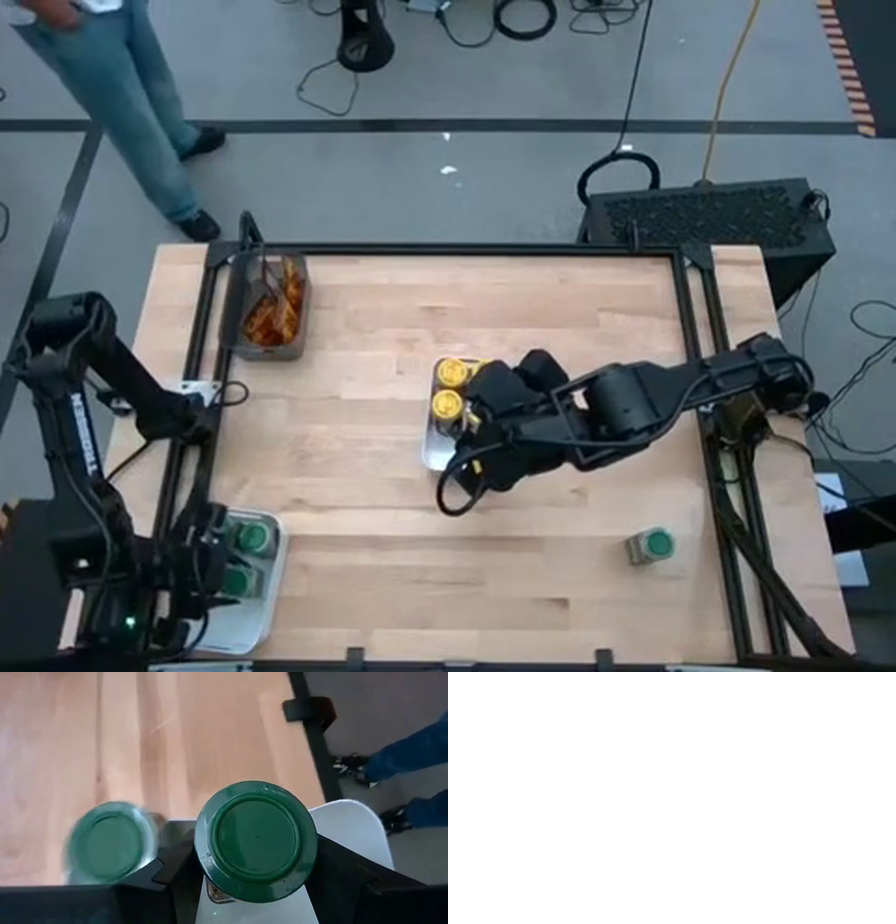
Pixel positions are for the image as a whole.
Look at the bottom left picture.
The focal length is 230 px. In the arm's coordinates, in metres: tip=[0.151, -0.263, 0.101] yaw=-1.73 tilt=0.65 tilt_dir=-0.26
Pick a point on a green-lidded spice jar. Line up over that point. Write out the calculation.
Green-lidded spice jar: pixel (255, 839)
Spot straight below the gripper: (246, 839)
Offset right in the picture ≈ -0.001 m
Offset up in the picture ≈ -0.003 m
Picture right, in the arm's axes = (cos(yaw), sin(yaw)) = (cos(-1.73), sin(-1.73)) = (-0.159, -0.987)
Picture up, in the arm's axes = (-sin(yaw), cos(yaw)) = (0.987, -0.159)
Move = offset right × picture right + offset up × picture up = -0.001 × (-0.159, -0.987) + (-0.003) × (0.987, -0.159) = (-0.003, 0.001) m
New position = tip + move = (0.151, -0.263) + (-0.003, 0.001) = (0.148, -0.262) m
Length of the move = √((-0.003)² + 0.001²) = 0.003 m
Lined up before moving (within 0.02 m)? 0.003 < 0.02, so yes
